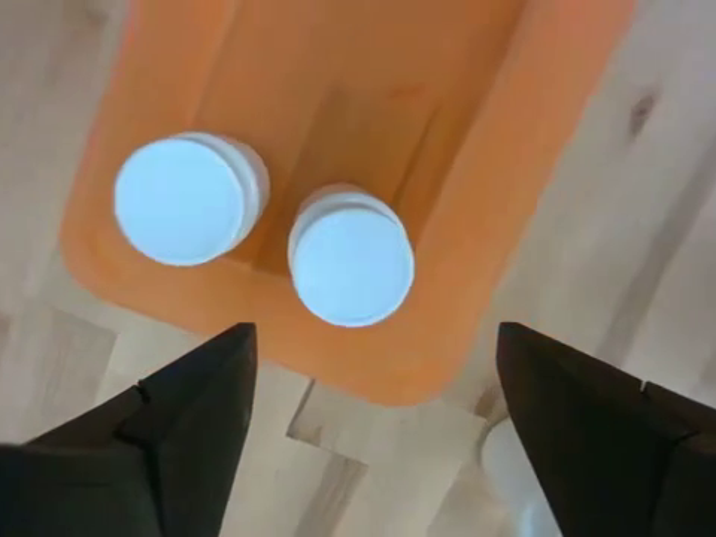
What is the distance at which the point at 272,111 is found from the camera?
200 mm

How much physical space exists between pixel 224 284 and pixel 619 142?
0.612 feet

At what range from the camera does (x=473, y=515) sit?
9.96 inches

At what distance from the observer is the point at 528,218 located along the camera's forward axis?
0.22 m

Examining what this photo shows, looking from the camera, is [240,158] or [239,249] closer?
[240,158]

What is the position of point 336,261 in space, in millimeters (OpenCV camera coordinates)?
(-7, -2, 142)

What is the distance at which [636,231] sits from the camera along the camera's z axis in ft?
0.74

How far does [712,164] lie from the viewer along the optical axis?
0.732ft

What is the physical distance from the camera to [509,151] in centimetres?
21.3

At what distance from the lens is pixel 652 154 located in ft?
0.72

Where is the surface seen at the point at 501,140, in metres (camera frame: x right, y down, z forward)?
(0.062, -0.055, 0.211)

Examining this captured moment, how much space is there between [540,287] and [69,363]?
220 millimetres

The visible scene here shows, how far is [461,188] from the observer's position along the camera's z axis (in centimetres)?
21.4

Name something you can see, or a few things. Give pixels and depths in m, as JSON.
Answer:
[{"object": "basket", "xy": [495, 178], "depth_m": 0.215}, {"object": "pill bottles", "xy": [349, 264], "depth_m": 0.142}]

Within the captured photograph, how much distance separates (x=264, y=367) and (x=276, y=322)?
23 millimetres

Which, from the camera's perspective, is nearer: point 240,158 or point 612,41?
point 240,158

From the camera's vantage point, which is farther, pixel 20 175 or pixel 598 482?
pixel 20 175

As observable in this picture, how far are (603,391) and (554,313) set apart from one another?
17.0 centimetres
